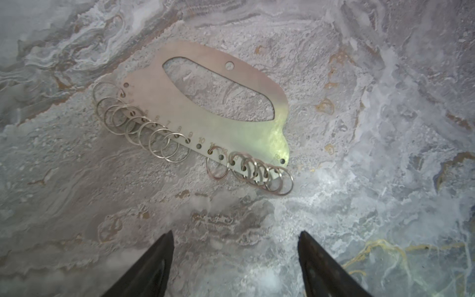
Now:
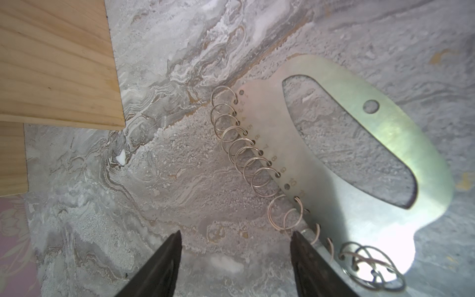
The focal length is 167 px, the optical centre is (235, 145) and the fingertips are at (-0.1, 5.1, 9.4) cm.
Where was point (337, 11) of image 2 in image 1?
[198, 14]
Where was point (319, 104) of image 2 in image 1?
[196, 82]
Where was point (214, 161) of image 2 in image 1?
[100, 149]
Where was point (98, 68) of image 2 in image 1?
out of view
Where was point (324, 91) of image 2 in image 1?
[198, 65]
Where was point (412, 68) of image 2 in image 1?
[247, 55]
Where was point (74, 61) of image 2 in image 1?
out of view
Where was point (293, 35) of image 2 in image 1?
[168, 28]
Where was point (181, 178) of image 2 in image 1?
[52, 180]
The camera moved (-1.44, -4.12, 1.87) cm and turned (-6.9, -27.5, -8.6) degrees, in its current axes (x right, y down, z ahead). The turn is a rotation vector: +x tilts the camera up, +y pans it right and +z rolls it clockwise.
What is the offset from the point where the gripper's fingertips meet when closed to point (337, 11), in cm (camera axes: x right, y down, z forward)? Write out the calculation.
In image 1: (198, 14)
Lens distortion: small, but non-square pixels can throw off triangulation
Depth by eye ≈ 11.1 cm
Right of the camera ≈ 6.8 cm
Down from the camera ≈ -8.4 cm
From the fingertips = (right, down, depth) - fingertips = (6.8, -8.4, 11.1) - (-0.1, 5.1, 9.4) = (6.9, -13.5, 1.7) cm
Between the fingers? no
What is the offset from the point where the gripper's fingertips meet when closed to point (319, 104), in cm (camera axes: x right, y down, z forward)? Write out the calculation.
In image 1: (196, 82)
Lens distortion: small
Corrected for the turn = (196, 82) rotated by (6.9, 27.5, 8.6) degrees = (290, 57)
Shift in y = 57 - 104 = -47 px
Pixels from centre = 57 - 145 = -88 px
Depth = (focal length × move down - pixels from centre × move ahead) / shift = (167 × (-4.12) - (-88) × 1.87) / (-47) = (-688.04 - (-164.56)) / (-47) = -523.48 / (-47) = 11.1 cm
Right of the camera ≈ 5.6 cm
Down from the camera ≈ -2.5 cm
From the fingertips = (right, down, depth) - fingertips = (5.6, -2.5, 11.1) - (-0.1, 5.1, 9.4) = (5.7, -7.6, 1.7) cm
Between the fingers? no
